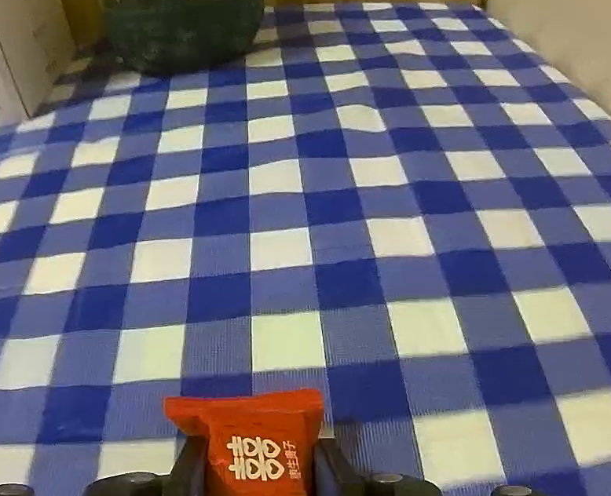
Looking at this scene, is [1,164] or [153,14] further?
[153,14]

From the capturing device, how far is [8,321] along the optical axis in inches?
9.36

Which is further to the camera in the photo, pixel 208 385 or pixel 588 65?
pixel 588 65

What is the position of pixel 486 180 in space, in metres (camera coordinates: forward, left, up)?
(0.296, -0.094, 0.036)

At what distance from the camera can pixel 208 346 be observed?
221 millimetres

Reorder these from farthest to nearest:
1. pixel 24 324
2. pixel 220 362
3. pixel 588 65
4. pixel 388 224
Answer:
pixel 588 65 > pixel 388 224 > pixel 24 324 > pixel 220 362

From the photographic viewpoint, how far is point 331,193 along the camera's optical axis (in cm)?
29.3

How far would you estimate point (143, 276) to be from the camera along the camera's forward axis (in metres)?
0.254

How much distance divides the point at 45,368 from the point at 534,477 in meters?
0.187

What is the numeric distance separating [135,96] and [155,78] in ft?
0.107

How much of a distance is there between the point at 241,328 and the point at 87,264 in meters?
0.088

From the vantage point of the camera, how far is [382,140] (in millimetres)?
329

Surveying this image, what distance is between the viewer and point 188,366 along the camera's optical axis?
0.214 metres

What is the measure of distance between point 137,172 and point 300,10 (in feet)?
0.886

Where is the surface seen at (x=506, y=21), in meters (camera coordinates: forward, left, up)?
(0.492, -0.186, 0.211)

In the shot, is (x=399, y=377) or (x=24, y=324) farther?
(x=24, y=324)

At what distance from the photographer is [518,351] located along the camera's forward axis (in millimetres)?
211

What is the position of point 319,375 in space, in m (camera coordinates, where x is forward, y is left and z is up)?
(0.208, -0.005, -0.046)

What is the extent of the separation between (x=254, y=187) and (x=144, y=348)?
111 mm

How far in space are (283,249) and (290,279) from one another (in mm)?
20

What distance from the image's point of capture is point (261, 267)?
0.835 ft

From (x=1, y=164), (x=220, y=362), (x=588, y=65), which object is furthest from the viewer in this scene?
(x=588, y=65)

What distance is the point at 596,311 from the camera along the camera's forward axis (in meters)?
0.223
